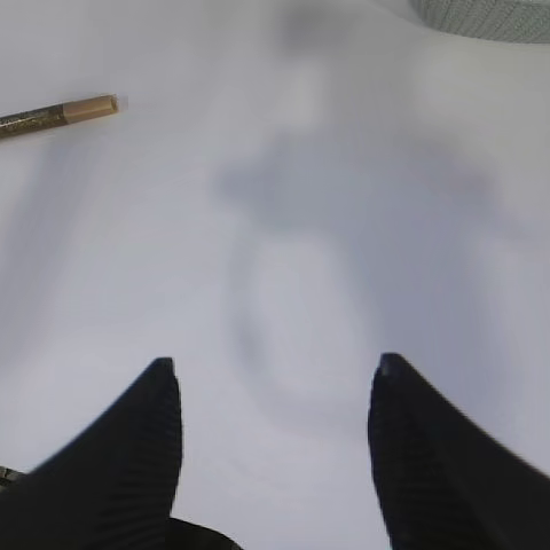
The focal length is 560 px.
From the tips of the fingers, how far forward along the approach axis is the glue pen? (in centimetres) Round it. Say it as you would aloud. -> twenty-eight centimetres
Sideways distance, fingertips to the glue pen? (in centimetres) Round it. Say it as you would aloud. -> left sixteen centimetres
